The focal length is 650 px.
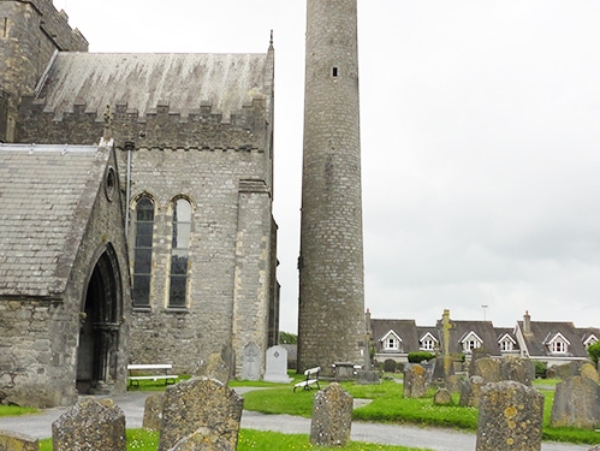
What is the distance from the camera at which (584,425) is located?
11014mm

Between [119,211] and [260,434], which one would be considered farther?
[119,211]

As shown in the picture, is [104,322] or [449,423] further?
[104,322]

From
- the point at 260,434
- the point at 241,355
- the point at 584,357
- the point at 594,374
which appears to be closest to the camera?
the point at 260,434

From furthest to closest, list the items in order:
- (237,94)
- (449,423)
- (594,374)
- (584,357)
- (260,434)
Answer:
(584,357) → (237,94) → (594,374) → (449,423) → (260,434)

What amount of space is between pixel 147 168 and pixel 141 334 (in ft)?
19.1

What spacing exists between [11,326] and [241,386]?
8190 millimetres

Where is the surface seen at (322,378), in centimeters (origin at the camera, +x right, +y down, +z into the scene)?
(84, 560, 2344)

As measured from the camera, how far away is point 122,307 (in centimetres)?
1647

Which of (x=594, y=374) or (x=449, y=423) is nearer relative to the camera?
(x=449, y=423)

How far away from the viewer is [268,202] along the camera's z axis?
2264 centimetres

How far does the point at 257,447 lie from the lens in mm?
8557

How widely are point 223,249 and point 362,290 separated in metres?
6.94

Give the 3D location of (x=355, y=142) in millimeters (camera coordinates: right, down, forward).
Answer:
(2299, -3423, 27246)

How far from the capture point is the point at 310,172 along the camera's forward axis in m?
27.3

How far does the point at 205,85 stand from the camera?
26.0 meters

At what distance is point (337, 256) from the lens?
2622 cm

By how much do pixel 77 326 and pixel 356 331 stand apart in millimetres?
14564

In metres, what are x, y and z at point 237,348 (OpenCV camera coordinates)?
(-2.08, 4.08, 21.33)

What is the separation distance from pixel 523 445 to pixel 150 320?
16.5 metres

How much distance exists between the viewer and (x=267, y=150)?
24967mm

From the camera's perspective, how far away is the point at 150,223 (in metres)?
22.8

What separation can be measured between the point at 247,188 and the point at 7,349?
11485 millimetres
